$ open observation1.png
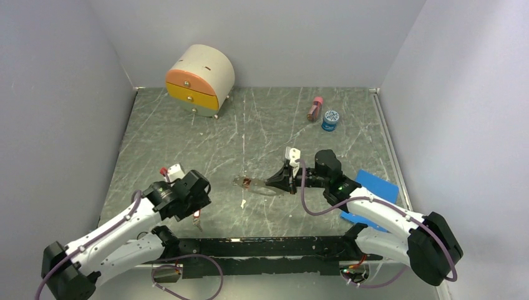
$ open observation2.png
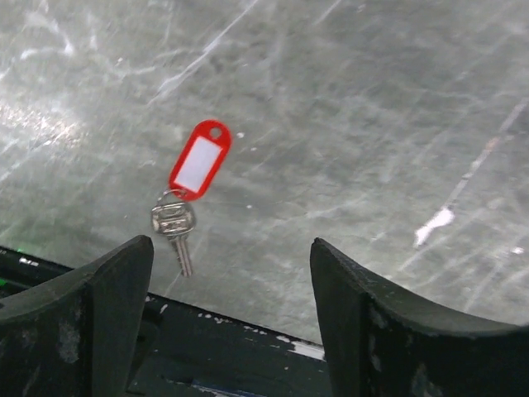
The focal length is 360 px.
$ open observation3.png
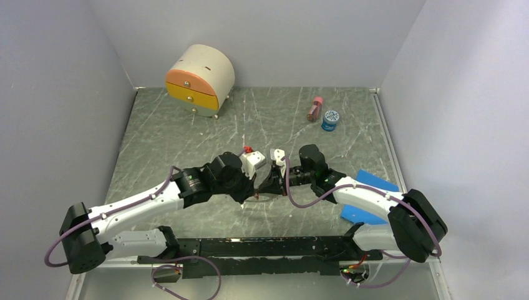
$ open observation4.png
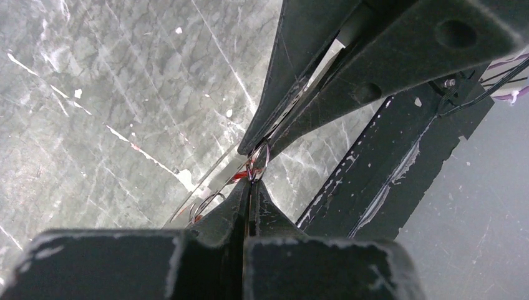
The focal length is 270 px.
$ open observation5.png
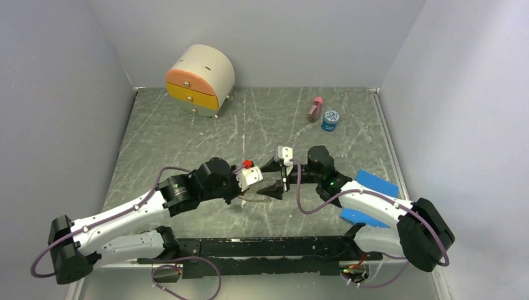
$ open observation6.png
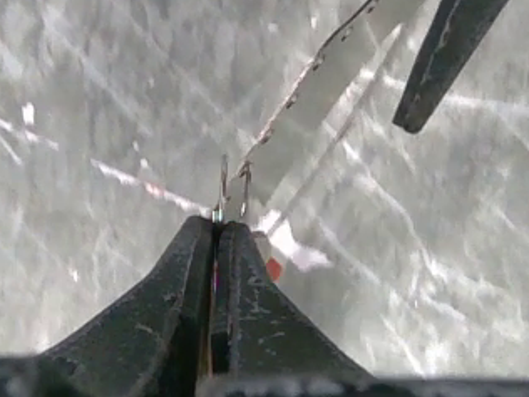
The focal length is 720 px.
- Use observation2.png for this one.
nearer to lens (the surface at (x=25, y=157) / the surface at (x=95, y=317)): surface at (x=95, y=317)
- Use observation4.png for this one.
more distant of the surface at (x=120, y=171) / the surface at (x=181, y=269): surface at (x=120, y=171)
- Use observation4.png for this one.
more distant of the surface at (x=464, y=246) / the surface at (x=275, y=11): surface at (x=464, y=246)
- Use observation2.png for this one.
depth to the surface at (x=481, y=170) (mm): 243
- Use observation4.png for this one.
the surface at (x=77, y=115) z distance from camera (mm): 250
